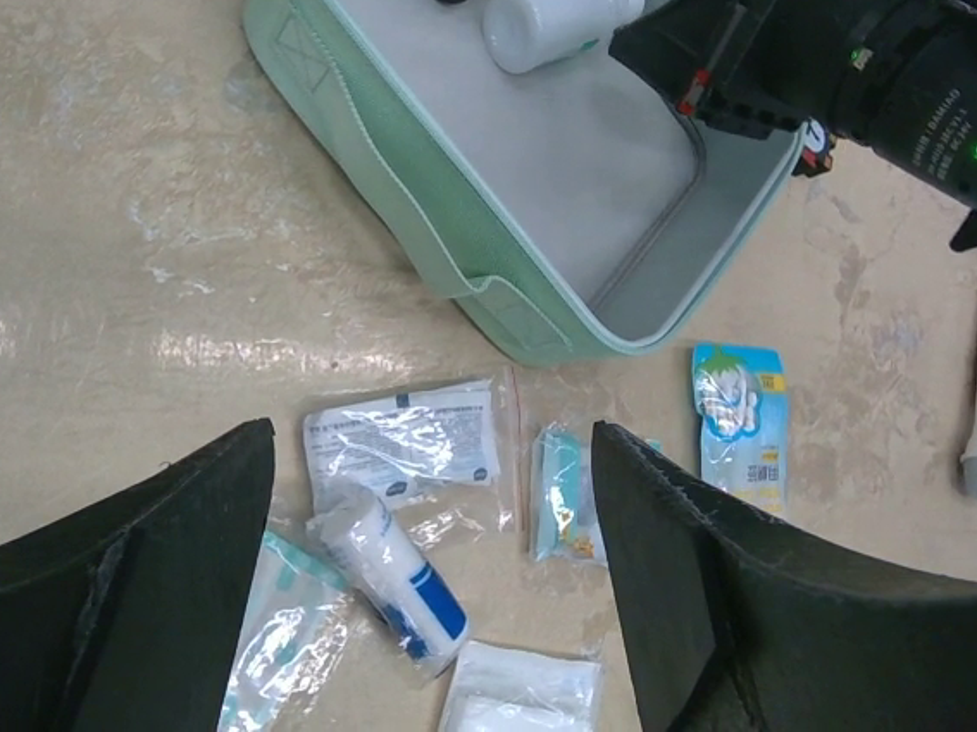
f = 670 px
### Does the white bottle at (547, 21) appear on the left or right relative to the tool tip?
Right

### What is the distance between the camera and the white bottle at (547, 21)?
About 351 millimeters

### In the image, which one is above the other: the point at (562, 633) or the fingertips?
The fingertips

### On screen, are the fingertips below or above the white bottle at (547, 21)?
Below

